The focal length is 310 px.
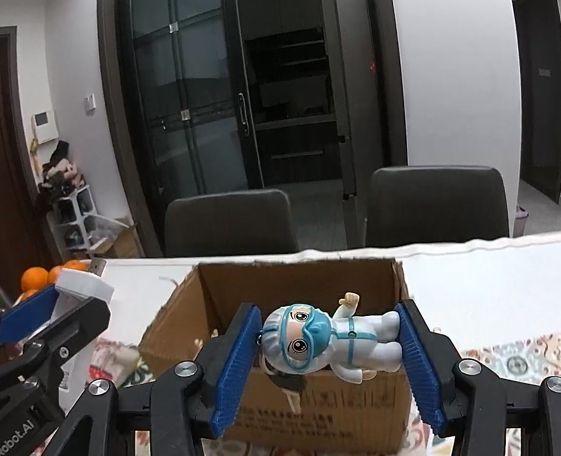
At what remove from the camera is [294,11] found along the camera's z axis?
8.887 feet

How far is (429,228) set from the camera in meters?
0.719

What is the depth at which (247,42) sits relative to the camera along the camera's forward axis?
298.6 cm

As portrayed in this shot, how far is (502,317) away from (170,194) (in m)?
1.762

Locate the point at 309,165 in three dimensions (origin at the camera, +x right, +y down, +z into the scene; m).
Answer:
(0.304, -0.687, 3.351)

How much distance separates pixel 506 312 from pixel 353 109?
1.318 m

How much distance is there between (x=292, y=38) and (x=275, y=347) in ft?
11.372

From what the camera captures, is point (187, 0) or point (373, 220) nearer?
point (373, 220)

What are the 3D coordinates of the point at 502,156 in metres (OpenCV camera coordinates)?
(1.034, -0.343, 1.169)

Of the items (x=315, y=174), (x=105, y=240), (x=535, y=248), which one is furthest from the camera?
(x=315, y=174)

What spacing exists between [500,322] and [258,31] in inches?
135.99

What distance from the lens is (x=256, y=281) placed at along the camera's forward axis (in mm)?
349

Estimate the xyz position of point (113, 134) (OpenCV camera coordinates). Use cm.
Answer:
(-97.7, -52.4, 155.9)

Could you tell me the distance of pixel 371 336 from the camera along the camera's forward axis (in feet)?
0.333

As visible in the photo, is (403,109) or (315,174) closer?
(403,109)

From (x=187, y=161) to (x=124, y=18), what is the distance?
981mm

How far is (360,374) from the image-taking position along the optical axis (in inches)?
3.89

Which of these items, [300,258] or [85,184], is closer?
[300,258]

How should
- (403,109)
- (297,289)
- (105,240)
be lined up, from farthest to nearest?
(105,240)
(403,109)
(297,289)

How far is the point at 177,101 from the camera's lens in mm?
1522

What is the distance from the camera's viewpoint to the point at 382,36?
3.651 ft

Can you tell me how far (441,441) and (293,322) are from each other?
0.892 feet

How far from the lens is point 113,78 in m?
1.454
